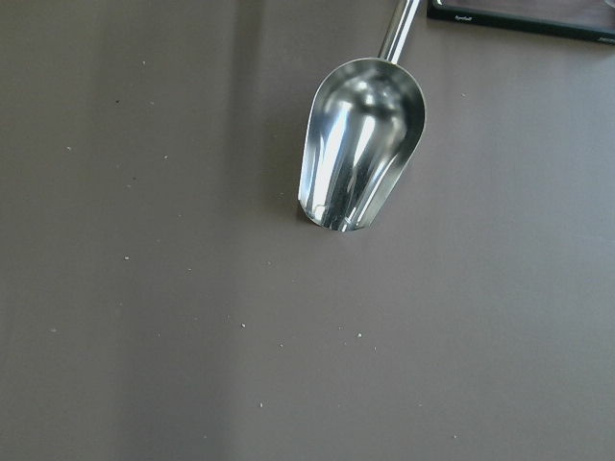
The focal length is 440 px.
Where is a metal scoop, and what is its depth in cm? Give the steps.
Pixel: (360, 143)
Endpoints: (312, 102), (423, 124)
Apparent size = √((423 − 312)² + (124 − 102)²) = 113 px
True size ≈ 9.6 cm
Depth = focal length × true size / apparent size = 440 × 9.6 / 113 = 37.4 cm
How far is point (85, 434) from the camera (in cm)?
37.3
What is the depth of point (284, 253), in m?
0.399
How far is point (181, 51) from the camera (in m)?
0.413
